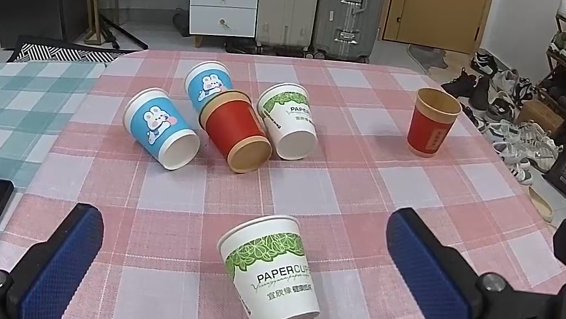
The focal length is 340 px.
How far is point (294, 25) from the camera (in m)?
1.857
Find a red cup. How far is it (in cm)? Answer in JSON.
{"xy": [423, 134], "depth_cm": 45.0}
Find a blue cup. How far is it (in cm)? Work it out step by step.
Position in the image: (152, 119)
Opposite edges: (135, 96), (185, 164)
Apparent size = √((185 − 135)² + (164 − 96)²) = 84 px
Actual size ≈ 10.6 cm
Depth = focal length × actual size ÷ apparent size = 340 × 10.6 ÷ 84 = 42.9 cm
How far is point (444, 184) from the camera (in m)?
0.417
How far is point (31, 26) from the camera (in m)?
1.775
